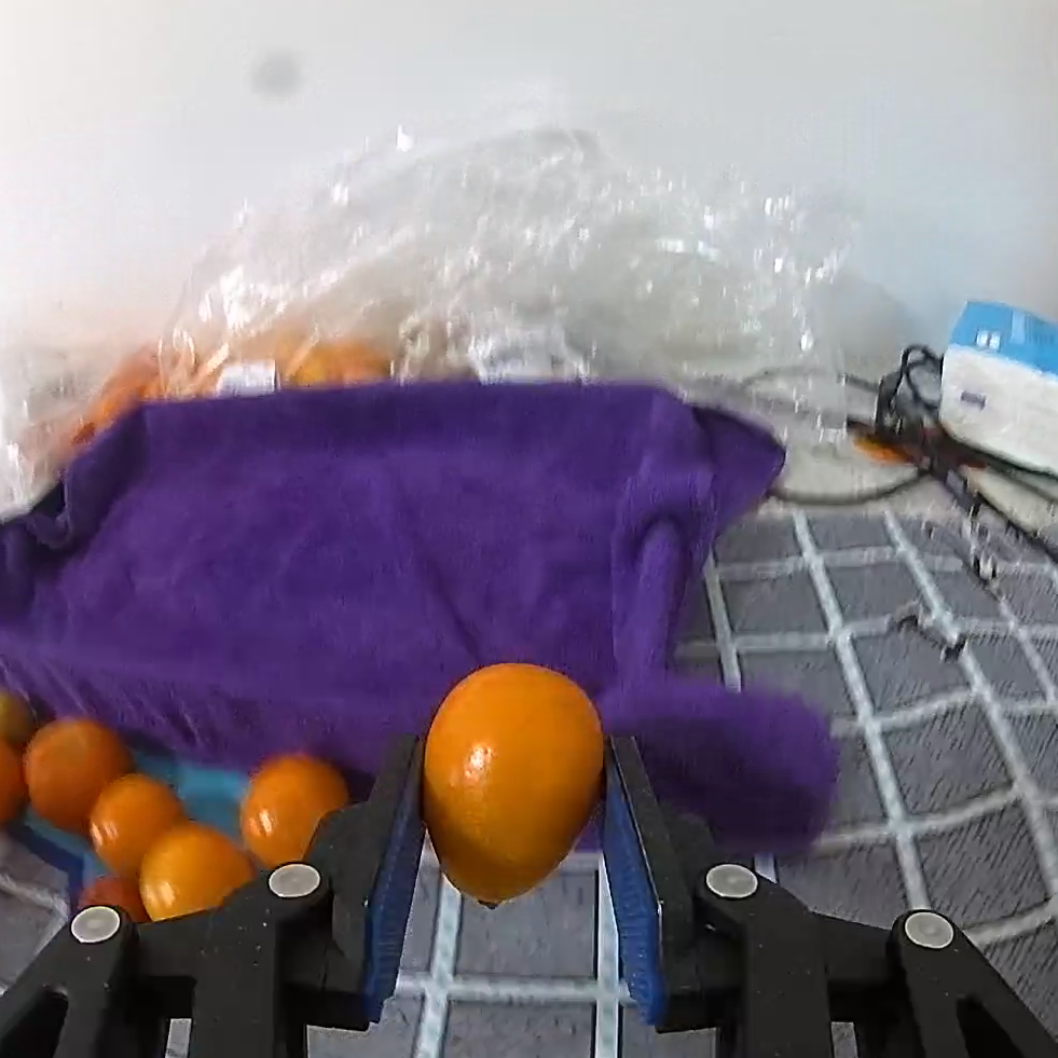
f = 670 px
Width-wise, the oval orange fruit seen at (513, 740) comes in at 3 cm.
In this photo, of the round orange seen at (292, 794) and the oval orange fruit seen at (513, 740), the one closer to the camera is the oval orange fruit.
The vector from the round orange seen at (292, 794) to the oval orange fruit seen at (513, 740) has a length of 10 cm.
